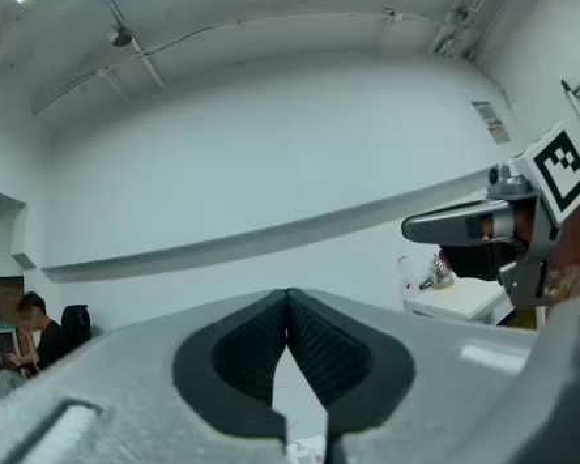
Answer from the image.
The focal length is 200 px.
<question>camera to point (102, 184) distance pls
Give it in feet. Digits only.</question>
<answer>4.3</answer>
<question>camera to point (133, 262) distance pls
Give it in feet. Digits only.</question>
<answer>4.5</answer>
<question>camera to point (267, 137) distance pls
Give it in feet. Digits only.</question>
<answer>4.4</answer>
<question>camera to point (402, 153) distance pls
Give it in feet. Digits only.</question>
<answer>4.3</answer>
